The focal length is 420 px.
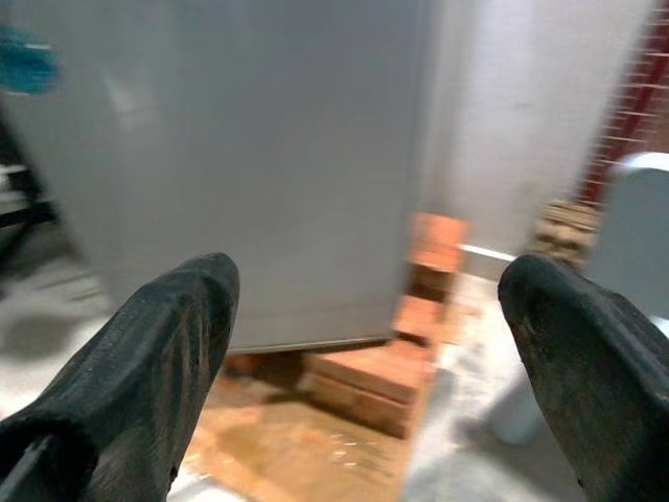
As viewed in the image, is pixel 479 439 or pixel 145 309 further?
pixel 479 439

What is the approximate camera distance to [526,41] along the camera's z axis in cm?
81.8

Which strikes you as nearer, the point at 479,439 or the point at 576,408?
the point at 576,408

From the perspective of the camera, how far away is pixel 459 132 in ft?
3.041

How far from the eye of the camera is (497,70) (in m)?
0.846

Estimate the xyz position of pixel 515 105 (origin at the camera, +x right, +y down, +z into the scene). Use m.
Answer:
(0.377, -0.293, 0.863)

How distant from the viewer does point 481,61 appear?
33.34 inches

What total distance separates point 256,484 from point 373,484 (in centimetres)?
21.9

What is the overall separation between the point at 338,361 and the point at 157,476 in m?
0.715

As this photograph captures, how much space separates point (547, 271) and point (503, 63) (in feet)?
2.924

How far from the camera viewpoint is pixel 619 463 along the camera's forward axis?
0.210ft

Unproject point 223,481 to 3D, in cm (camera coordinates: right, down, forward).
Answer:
(-21.0, 44.5, 78.4)

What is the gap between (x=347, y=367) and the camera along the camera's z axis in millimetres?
752

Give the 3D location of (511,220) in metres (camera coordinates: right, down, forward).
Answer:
(0.425, -0.062, 0.998)

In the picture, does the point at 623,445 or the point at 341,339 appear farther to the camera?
the point at 341,339

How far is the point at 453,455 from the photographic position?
2.681ft

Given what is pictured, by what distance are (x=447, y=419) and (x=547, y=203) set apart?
52.5 centimetres

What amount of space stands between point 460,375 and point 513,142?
528 mm

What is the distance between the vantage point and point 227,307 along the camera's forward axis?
0.091 metres

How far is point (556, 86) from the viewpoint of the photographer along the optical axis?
0.832 metres

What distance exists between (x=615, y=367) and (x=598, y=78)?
0.956 meters
